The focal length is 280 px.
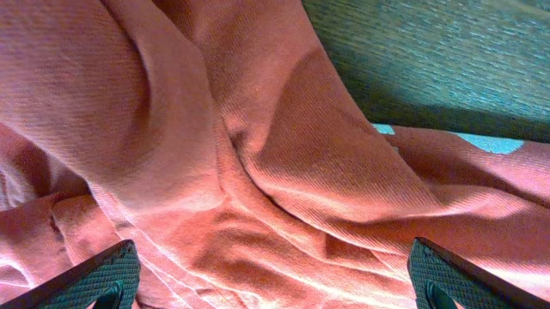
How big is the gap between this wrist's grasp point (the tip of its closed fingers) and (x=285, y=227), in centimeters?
2.8

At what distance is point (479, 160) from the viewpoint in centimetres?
11.0

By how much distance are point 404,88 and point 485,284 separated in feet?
0.215

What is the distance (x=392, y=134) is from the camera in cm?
10.8

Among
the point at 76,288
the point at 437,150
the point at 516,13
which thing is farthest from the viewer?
the point at 437,150

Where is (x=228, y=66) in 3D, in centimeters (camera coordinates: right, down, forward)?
(-1.7, -3.1, 9.9)

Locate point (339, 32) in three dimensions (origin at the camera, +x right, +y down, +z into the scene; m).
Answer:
(0.021, -0.042, 0.094)

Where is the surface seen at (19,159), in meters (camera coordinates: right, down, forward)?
(-0.121, 0.002, 0.129)

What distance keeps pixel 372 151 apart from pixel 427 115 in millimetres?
26

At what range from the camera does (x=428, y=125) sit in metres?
0.106

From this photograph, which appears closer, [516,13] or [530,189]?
[516,13]

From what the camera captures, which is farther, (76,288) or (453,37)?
(453,37)

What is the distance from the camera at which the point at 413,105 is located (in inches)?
4.06

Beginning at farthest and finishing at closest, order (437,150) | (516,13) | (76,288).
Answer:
(437,150) → (516,13) → (76,288)

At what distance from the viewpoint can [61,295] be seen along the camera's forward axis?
62mm

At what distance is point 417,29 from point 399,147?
0.141 feet

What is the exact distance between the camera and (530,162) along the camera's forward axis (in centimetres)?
10.7

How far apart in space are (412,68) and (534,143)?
0.057 meters

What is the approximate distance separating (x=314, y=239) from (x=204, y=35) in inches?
3.70

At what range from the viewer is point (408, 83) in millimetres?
100

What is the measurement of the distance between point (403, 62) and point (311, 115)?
1.44 inches

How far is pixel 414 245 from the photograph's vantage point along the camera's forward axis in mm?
92

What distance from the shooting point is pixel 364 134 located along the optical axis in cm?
10.3

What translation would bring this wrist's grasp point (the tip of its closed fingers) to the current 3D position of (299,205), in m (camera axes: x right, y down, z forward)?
(0.010, -0.013, 0.020)

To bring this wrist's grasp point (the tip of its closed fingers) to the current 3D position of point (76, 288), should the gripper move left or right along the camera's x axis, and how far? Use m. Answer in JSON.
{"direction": "left", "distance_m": 0.047}

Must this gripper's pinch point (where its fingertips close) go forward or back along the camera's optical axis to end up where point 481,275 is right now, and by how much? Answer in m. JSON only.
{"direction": "back", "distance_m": 0.028}
